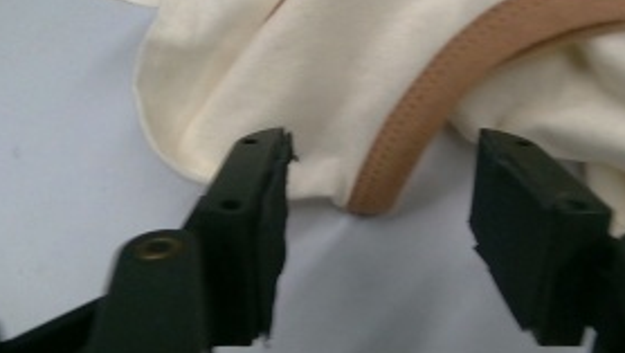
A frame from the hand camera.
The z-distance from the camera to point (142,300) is 6.3 cm.
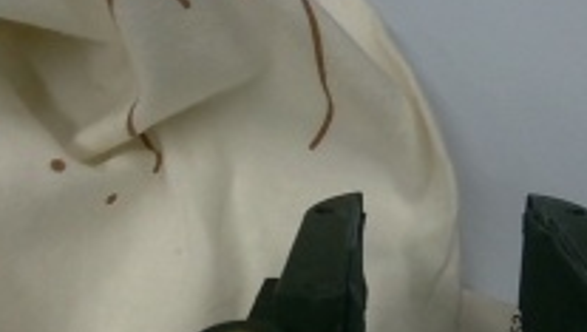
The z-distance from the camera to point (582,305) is 7.0 cm.
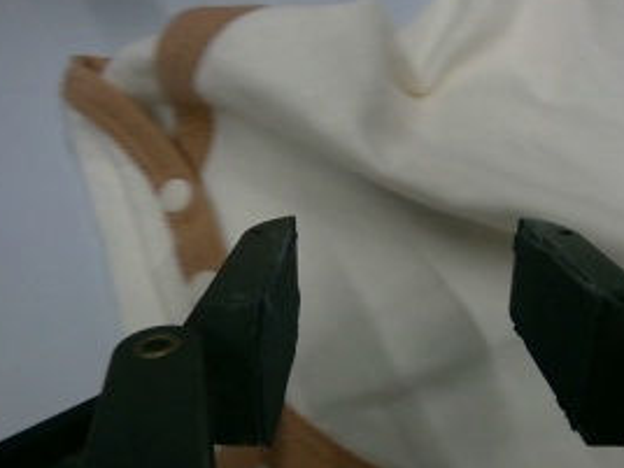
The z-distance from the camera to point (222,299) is 7.2 cm.
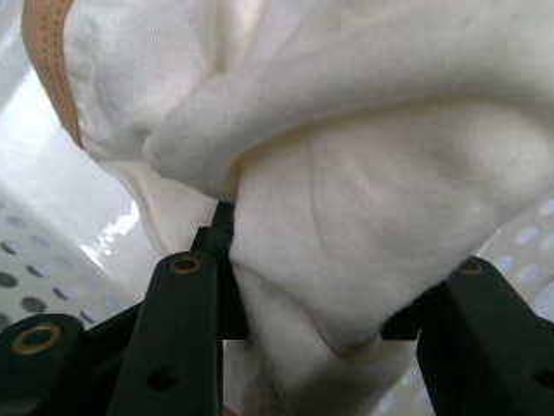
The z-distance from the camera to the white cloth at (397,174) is 6.1 cm.
